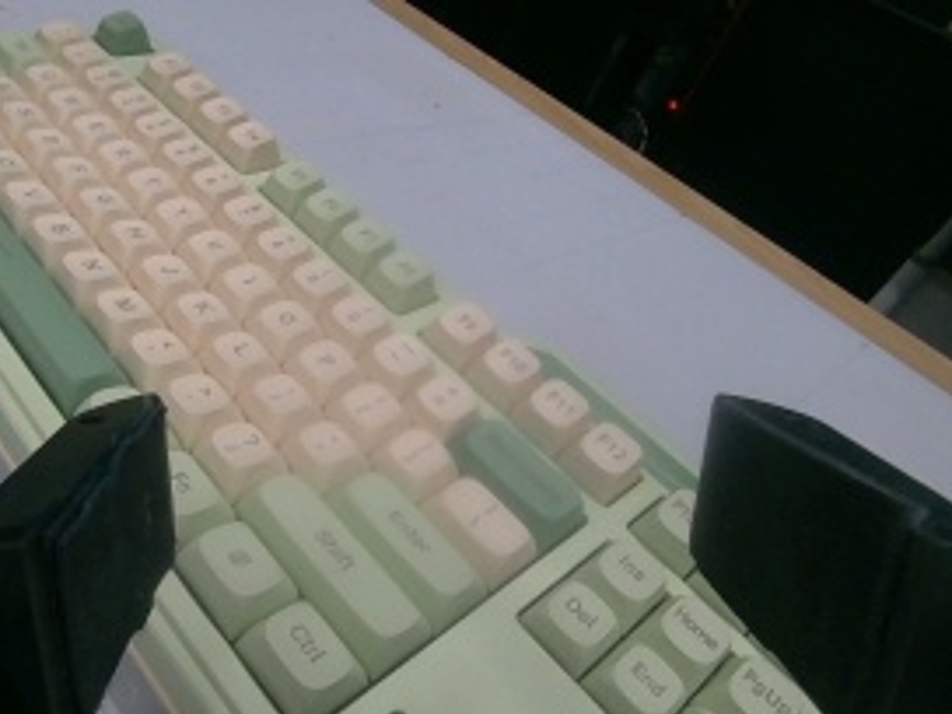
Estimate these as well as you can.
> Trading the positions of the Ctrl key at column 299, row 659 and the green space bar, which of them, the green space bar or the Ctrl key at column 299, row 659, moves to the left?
The Ctrl key.
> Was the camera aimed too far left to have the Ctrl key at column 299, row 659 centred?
No.
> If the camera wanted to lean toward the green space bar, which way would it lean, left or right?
Left.
